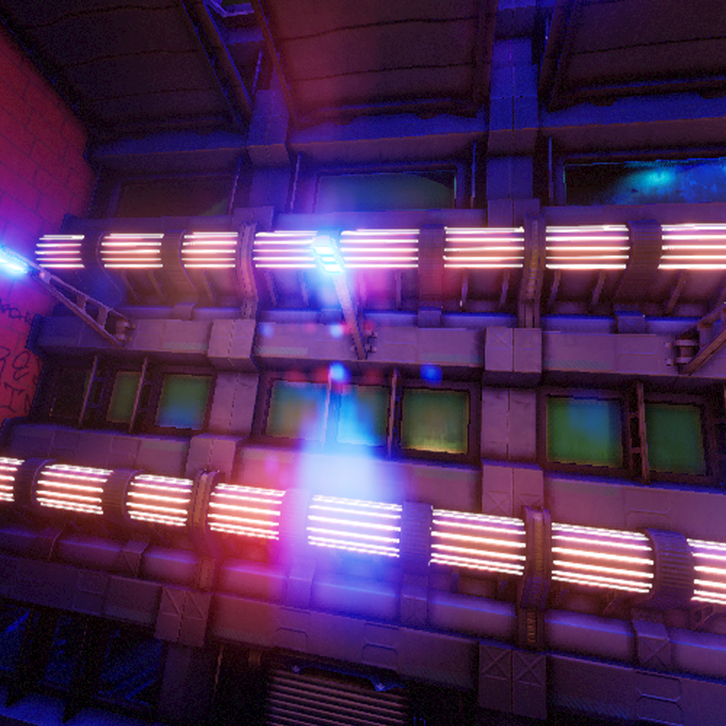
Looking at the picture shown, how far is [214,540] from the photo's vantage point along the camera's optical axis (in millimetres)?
7663

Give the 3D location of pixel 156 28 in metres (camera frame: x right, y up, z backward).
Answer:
(-3.86, 6.23, -8.22)

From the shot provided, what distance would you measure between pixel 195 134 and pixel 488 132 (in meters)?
6.42

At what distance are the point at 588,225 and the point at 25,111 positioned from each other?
11.2 m

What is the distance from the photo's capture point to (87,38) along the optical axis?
27.9 ft

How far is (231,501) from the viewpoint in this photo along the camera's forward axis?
7390 millimetres

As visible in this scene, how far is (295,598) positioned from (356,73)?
9584 millimetres

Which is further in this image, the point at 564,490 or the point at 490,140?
the point at 490,140

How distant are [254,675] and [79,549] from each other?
13.1ft

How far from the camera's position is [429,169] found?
9780 millimetres

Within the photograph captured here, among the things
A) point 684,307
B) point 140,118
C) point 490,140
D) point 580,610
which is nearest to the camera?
point 580,610

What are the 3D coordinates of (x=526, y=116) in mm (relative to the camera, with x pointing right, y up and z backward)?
(3061, 4668, -8828)

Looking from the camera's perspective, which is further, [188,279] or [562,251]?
[188,279]

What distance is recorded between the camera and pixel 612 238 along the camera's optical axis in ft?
24.7

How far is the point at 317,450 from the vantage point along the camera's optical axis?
823cm

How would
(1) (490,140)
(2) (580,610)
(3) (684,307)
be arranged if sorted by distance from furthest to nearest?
(1) (490,140) → (3) (684,307) → (2) (580,610)

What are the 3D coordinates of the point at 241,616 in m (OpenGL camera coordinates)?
(-1.95, -4.02, -7.44)

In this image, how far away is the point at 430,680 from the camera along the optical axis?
684 centimetres

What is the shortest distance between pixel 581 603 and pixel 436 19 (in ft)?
31.6

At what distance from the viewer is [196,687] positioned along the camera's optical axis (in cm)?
766

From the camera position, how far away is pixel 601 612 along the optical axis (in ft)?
23.3

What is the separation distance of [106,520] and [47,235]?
6.14 m

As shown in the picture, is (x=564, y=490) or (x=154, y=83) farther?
(x=154, y=83)
